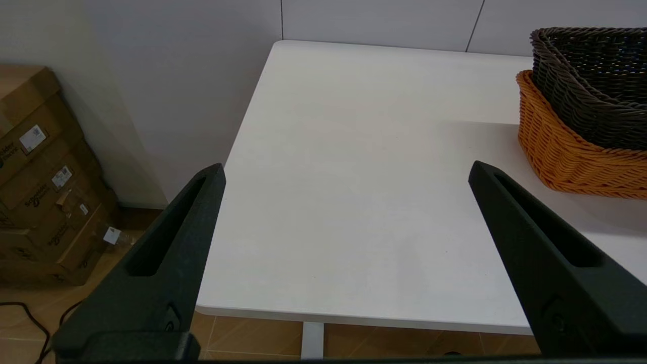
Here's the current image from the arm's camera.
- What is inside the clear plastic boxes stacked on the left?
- Those boxes are brown cardboard, not clear plastic.
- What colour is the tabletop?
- The tabletop is white.
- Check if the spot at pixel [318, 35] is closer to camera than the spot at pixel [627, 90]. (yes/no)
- no
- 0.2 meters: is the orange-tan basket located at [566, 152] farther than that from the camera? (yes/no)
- yes
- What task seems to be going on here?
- The gripper is open and holding nothing, so the task isn't clear, though it may involve the stacked baskets on the table.
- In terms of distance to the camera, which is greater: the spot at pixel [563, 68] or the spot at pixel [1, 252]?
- the spot at pixel [1, 252]
